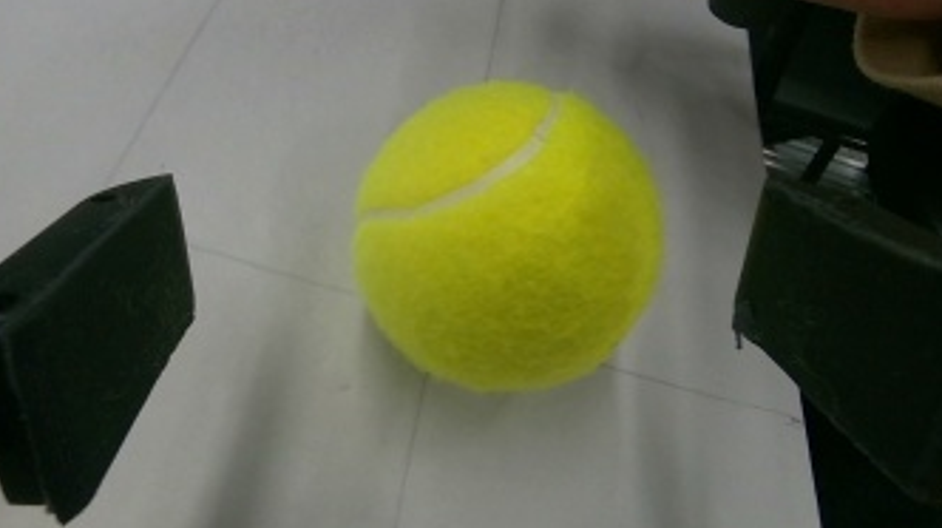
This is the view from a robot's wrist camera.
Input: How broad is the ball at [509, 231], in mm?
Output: 61 millimetres
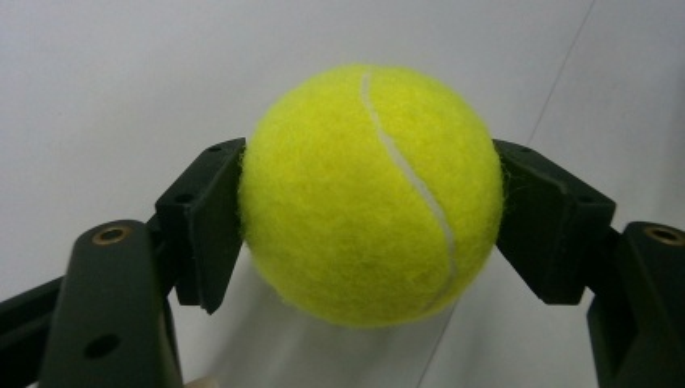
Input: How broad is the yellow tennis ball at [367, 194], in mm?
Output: 67 millimetres
